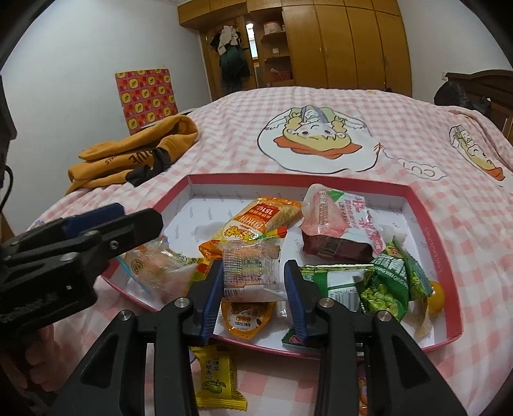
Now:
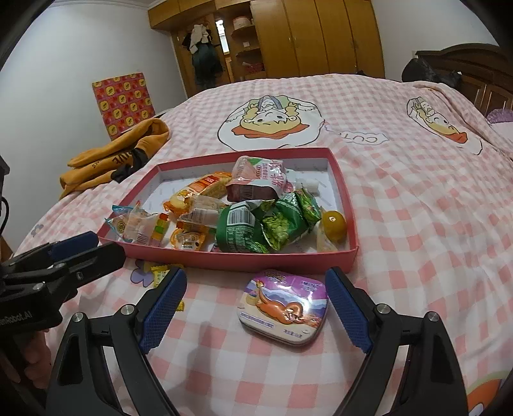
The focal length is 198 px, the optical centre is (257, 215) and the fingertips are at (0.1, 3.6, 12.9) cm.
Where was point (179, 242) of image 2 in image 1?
[233, 314]
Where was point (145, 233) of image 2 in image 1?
[173, 293]
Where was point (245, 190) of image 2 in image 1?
[329, 242]
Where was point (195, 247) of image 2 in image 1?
[255, 327]
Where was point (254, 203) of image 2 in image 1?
[358, 276]
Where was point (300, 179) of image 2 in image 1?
[387, 227]
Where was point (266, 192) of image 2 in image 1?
[360, 249]
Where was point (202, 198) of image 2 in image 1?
[269, 248]
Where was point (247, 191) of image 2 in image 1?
[331, 242]
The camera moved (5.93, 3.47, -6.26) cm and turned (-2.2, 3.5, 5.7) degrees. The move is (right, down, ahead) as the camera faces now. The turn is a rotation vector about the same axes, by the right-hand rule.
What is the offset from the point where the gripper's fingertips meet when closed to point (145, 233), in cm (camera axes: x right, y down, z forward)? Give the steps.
In image 1: (173, 293)
Lens distortion: large, but it mostly cancels out here
Corrected for the turn = (173, 293) rotated by (2.2, -3.5, -5.7) degrees = (168, 295)
Disparity in y = 295 - 233 = 62 px
Pixels from centre = 295 - 215 = 80 px
Depth = (focal length * move down - pixels from centre * move ahead) / disparity = (198 * 3.47 - 80 * (-6.26)) / 62 = (687.06 - (-500.8)) / 62 = 1187.86 / 62 = 19.2 cm
Right of the camera: about -12.3 cm
Down from the camera: about 2.0 cm
Offset = (right, down, depth) - fingertips = (-12.3, 2.0, 19.2) - (0.1, 3.6, 12.9) = (-12.4, -1.6, 6.3) cm
If I closed now, would that point be between the fingertips? no
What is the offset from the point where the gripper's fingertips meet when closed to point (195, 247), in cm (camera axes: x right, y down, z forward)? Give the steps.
In image 1: (255, 327)
Lens distortion: too large to triangulate
Estimated depth: about 17.5 cm
Right of the camera: about -5.7 cm
Down from the camera: about 3.0 cm
Offset = (right, down, depth) - fingertips = (-5.7, 3.0, 17.5) - (0.1, 3.6, 12.9) = (-5.8, -0.6, 4.6) cm
If I closed now, would that point be between the fingertips? no
